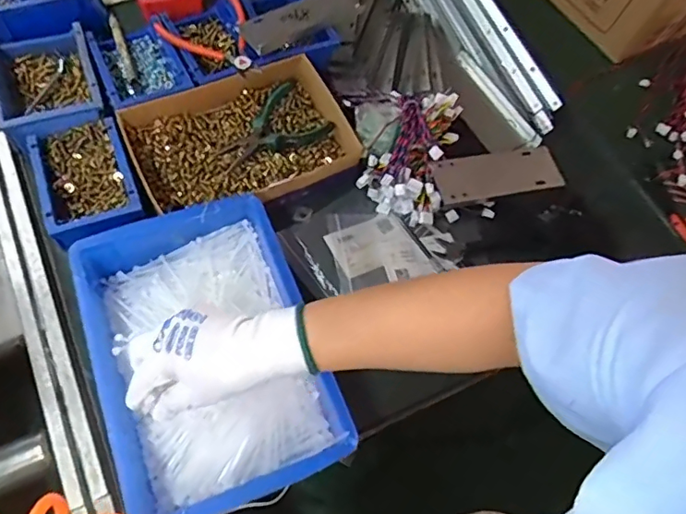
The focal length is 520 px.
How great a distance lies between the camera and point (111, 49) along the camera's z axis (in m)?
0.713

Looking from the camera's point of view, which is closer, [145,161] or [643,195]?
[145,161]

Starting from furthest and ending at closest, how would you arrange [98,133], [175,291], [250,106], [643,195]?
[643,195] → [250,106] → [98,133] → [175,291]

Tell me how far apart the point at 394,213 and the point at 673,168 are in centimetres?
46.6

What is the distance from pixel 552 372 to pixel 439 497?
3.312 feet

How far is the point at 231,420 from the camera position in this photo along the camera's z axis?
50.6 centimetres

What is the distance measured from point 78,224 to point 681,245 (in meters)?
0.758

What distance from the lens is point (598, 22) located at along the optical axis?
0.977 meters

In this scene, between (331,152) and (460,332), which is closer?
(460,332)

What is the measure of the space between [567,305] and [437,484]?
1007mm

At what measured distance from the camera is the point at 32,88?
669mm

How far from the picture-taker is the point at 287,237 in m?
0.641

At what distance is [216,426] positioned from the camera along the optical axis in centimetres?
50.3

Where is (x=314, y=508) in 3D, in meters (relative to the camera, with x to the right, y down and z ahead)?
(-0.069, 0.575, 1.177)

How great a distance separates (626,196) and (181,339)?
650 millimetres

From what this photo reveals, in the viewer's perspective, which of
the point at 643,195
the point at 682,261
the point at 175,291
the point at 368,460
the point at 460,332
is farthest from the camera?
the point at 368,460

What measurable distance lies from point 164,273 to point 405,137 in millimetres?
342

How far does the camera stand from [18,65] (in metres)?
0.680

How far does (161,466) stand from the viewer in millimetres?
484

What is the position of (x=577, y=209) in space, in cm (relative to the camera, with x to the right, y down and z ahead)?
(29.8, -6.0, 69.8)

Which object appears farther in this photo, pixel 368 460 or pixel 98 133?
pixel 368 460

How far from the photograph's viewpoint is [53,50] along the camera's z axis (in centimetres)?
69.8

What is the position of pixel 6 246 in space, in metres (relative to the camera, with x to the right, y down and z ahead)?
(-0.416, -0.012, 0.613)
